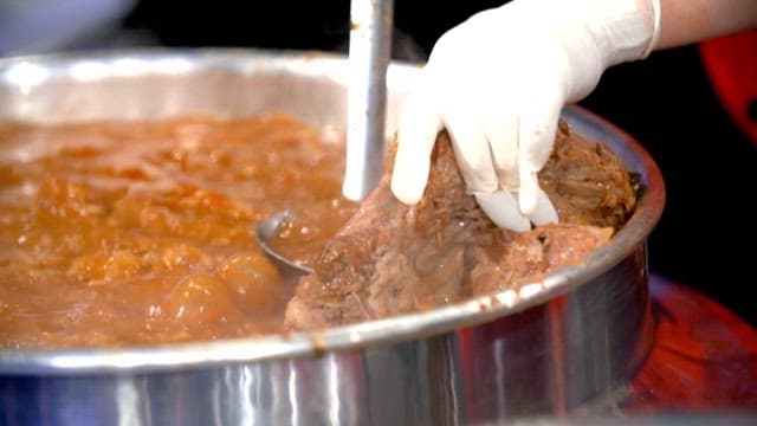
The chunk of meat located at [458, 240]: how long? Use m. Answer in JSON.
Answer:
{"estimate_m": 0.27}
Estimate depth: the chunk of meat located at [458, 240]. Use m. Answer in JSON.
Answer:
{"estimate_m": 1.29}
